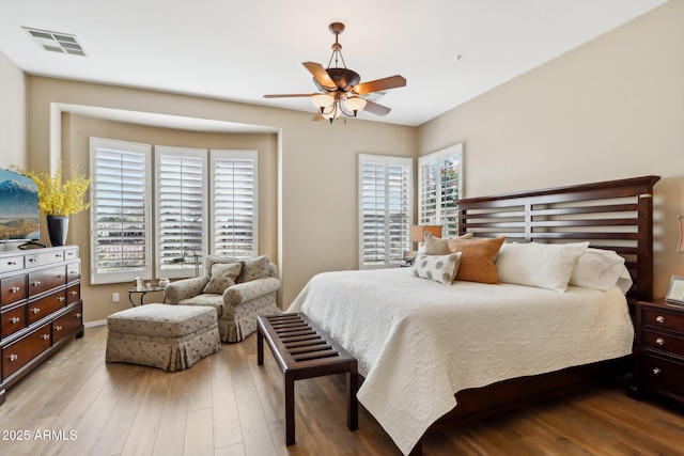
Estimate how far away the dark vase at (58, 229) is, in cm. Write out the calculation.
Edges: (57, 215), (57, 246)
Physical size ≈ 32.4 cm
Size in the image = 246 - 215 = 31 px
Focal length ≈ 330 px
Depth = focal length × physical size / size in the image = 330 × 32.4 / 31 = 344.9 cm
